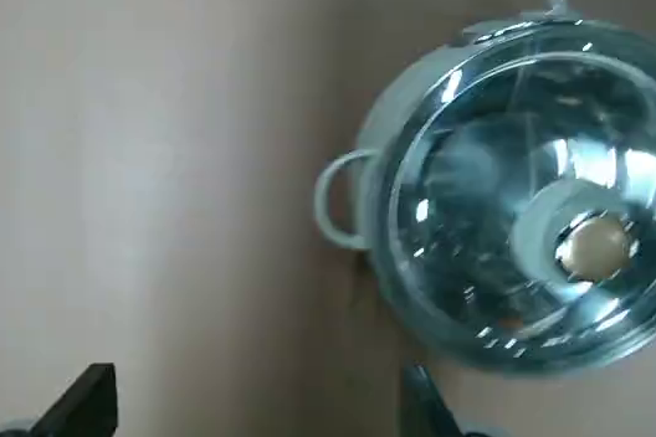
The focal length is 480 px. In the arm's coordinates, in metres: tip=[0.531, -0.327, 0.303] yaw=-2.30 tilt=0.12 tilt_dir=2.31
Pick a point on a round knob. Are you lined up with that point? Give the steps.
Round knob: pixel (594, 247)
Where the gripper would land: (287, 189)
Offset right in the image ≈ 0.169 m
Offset up in the image ≈ 0.007 m (as if seen from straight overhead; perspective puts the point's pixel below the landing spot)
Image right, in the arm's axes = (cos(yaw), sin(yaw)) = (cos(-2.30), sin(-2.30)) = (-0.666, -0.746)
Image up, in the arm's axes = (-sin(yaw), cos(yaw)) = (0.746, -0.666)
Move = offset right * image right + offset up * image up = 0.169 * (-0.666, -0.746) + 0.007 * (0.746, -0.666) = (-0.107, -0.131) m
New position = tip + move = (0.531, -0.327) + (-0.107, -0.131) = (0.424, -0.458) m
Distance to move = sqrt((-0.107)^2 + (-0.131)^2) = 0.169 m
Lined up (within 0.02 m)? 0.169 >= 0.02, so no
